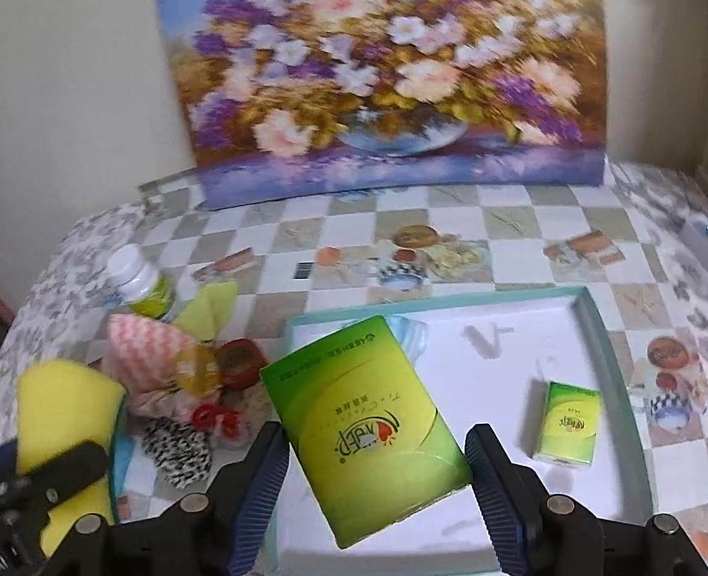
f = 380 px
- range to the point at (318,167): 0.512 meters
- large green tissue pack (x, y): (366,425)
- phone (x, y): Not in the image
